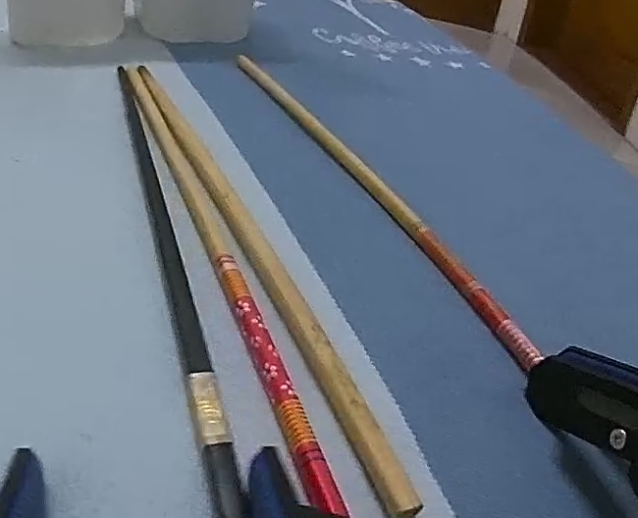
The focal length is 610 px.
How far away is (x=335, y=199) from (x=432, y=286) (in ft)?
0.168

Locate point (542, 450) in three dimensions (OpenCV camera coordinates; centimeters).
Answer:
(6.5, 5.0, 15.5)

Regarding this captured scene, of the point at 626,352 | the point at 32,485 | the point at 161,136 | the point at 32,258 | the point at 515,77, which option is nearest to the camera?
the point at 32,485

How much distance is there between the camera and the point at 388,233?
215 millimetres

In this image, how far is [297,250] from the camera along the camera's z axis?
195mm

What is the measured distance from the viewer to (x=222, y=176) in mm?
211

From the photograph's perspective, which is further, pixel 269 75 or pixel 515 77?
pixel 515 77

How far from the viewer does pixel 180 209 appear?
197 mm

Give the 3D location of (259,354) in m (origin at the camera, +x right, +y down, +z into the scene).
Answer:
(-0.015, 0.024, 0.151)

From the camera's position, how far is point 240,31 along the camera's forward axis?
0.341 metres

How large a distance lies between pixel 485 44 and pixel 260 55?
8.252 feet

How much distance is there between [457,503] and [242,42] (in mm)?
287

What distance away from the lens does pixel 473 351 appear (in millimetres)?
178

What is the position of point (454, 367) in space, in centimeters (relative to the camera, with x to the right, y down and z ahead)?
(4.1, 3.0, 17.1)

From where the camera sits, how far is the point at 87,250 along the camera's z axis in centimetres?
17.1

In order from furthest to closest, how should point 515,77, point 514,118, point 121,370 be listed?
point 515,77
point 514,118
point 121,370

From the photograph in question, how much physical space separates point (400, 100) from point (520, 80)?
2.172 m

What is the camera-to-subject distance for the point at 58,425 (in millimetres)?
123

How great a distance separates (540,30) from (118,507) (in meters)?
3.043

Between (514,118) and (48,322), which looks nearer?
(48,322)

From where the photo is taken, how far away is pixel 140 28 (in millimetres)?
331

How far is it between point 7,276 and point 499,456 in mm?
146
